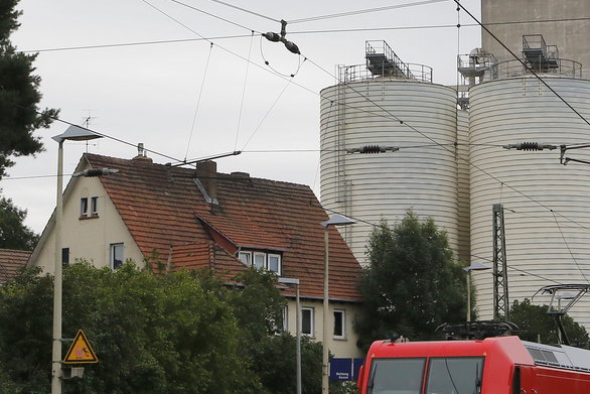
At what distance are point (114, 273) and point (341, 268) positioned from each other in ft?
77.5

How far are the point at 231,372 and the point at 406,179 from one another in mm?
33675

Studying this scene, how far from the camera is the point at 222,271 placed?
171 feet

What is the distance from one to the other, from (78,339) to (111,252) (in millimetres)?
32384

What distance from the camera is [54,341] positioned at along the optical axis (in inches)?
904

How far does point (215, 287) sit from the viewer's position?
4285 centimetres

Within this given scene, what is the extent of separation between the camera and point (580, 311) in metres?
71.8

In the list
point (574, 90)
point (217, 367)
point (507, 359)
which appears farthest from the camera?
point (574, 90)

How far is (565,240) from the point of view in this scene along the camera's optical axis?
70418 millimetres

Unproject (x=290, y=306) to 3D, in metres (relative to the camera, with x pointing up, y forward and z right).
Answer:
(-4.53, 56.98, -0.18)

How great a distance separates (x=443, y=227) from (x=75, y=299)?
40.2m

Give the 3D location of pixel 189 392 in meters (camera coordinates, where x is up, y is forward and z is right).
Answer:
(-5.42, 38.48, -2.91)

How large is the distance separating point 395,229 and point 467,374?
130 feet

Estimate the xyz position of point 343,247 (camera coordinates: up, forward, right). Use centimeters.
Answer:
(-237, 6499, 230)

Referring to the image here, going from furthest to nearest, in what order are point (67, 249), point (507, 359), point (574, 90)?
1. point (574, 90)
2. point (67, 249)
3. point (507, 359)

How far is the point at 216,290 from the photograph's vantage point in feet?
140

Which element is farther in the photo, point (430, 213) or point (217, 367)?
point (430, 213)

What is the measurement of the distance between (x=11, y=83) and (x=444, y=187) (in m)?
37.8

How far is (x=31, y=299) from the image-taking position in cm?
3572

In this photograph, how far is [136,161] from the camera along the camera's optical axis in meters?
58.0

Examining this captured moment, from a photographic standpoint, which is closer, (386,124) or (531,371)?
(531,371)

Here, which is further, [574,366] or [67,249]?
[67,249]

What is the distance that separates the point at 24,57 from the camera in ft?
127
